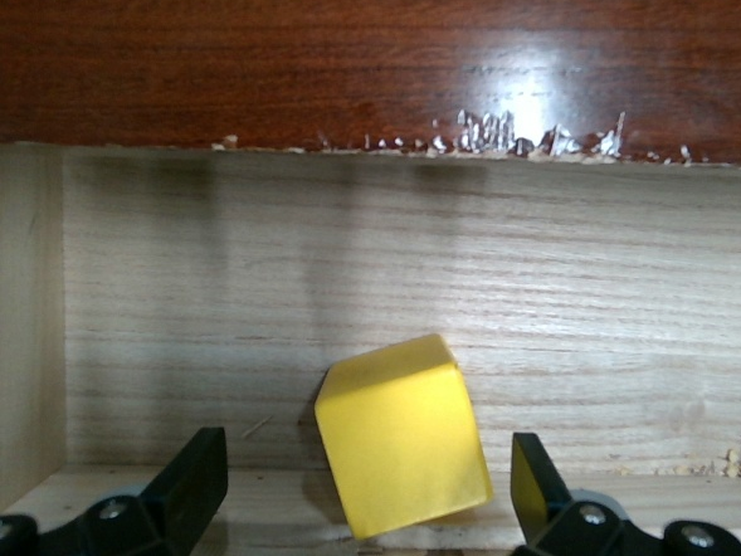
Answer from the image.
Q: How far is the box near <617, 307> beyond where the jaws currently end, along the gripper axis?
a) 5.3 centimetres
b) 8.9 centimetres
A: a)
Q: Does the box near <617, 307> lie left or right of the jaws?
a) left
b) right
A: b)
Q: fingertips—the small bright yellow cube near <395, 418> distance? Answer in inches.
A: 0.7 inches
